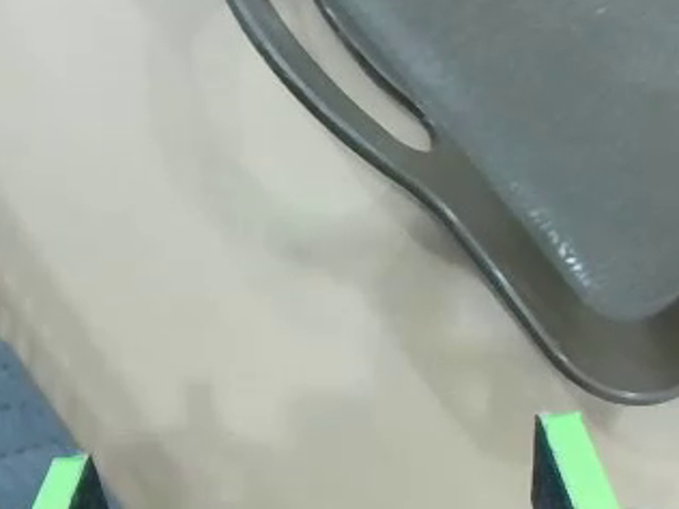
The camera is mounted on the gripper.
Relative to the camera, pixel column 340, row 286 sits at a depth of 24.7 cm.
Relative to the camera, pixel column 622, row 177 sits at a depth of 23.5 cm.
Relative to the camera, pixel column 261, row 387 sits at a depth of 24.7 cm.
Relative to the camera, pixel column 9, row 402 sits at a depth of 22.8 cm.
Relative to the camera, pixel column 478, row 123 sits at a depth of 24.1 cm.
